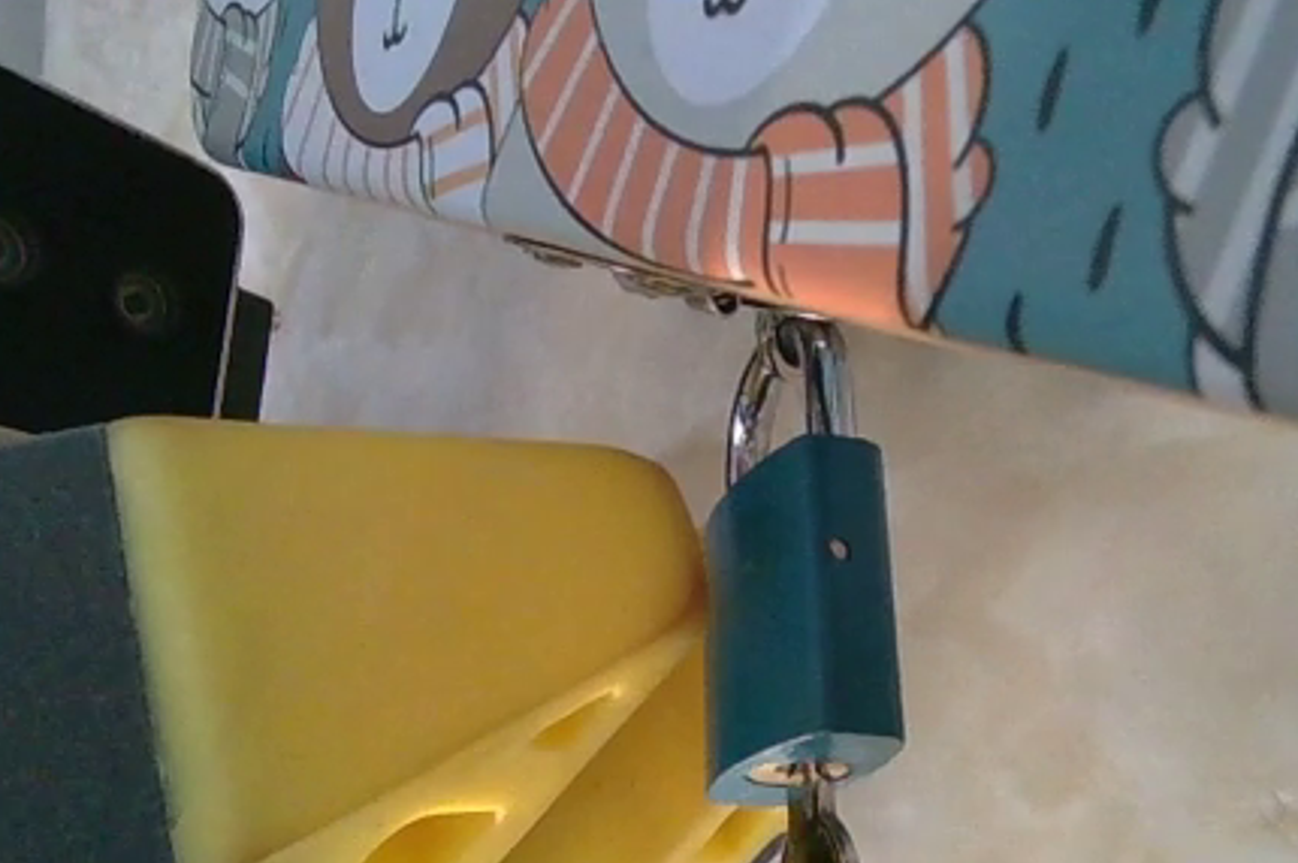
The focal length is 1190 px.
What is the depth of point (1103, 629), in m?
0.132
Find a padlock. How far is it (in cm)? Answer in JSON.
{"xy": [804, 647], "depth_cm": 8.8}
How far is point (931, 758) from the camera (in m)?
0.149
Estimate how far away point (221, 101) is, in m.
0.134
